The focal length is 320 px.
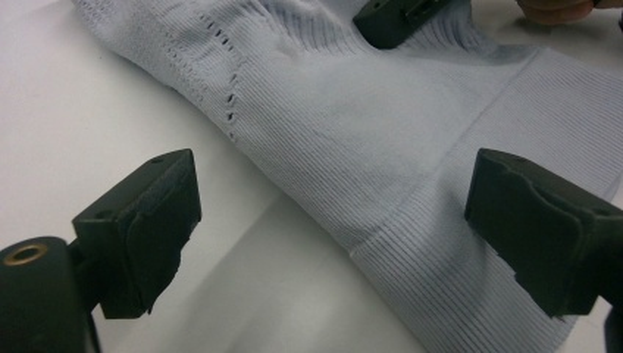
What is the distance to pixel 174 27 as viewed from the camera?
0.354 feet

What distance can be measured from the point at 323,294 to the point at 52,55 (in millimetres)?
178

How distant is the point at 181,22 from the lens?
107 mm

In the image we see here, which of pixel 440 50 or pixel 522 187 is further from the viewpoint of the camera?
pixel 440 50

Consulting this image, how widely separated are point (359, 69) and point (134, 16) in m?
0.087

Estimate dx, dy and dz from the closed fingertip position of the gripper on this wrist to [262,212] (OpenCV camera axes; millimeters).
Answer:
(-24, 18, 15)

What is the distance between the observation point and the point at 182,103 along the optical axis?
0.490 ft

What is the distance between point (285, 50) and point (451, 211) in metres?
0.075

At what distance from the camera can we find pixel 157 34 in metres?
0.113

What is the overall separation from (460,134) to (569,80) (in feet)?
0.266

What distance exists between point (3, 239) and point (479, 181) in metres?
0.157

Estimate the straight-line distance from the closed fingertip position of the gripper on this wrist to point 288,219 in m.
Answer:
0.029

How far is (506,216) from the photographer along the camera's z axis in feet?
0.260

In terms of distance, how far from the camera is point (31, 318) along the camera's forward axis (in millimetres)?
47

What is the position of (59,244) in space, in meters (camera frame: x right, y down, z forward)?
(-0.048, 0.013, 0.060)

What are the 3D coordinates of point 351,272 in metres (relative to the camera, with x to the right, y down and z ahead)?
(0.014, 0.034, 0.113)

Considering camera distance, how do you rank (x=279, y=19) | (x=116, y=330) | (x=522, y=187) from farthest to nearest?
(x=279, y=19) > (x=116, y=330) > (x=522, y=187)

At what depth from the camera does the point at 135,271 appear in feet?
0.203

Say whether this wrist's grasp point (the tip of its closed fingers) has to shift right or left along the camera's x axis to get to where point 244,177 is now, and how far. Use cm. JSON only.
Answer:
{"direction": "left", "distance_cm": 3.2}

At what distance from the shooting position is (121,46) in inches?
5.55

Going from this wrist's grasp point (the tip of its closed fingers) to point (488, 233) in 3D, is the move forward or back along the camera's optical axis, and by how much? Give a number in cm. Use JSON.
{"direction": "back", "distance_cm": 2.3}

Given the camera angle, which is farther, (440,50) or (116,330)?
(440,50)

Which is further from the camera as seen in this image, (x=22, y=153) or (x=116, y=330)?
(x=22, y=153)

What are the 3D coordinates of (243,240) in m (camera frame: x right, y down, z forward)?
(-0.025, 0.023, 0.116)

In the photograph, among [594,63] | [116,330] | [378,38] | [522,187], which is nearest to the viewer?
[522,187]

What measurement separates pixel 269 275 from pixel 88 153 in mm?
92

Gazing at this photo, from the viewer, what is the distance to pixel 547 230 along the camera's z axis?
0.221ft
